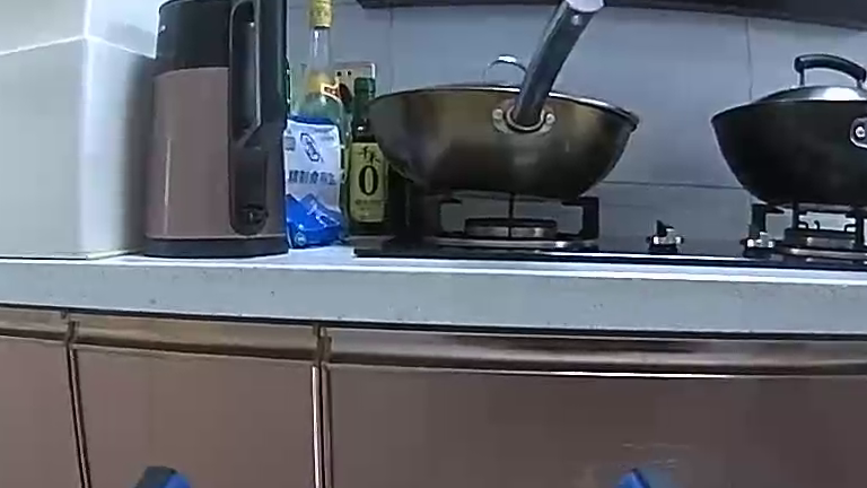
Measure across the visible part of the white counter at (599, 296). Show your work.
True span ~ 5.4 cm
Edge pixels: (598, 333), (600, 264)
Span in pixels = sqrt((600 - 598)**2 + (333 - 264)**2) = 69 px
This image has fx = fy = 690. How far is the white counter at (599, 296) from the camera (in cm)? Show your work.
Depth = focal length * true span / span in pixels = 690 * 5.4 / 69 = 54.0 cm
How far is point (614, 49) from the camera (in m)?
1.04
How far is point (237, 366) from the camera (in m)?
0.59
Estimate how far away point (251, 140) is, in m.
0.60
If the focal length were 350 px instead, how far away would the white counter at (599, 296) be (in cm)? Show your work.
Depth = focal length * true span / span in pixels = 350 * 5.4 / 69 = 27.4 cm
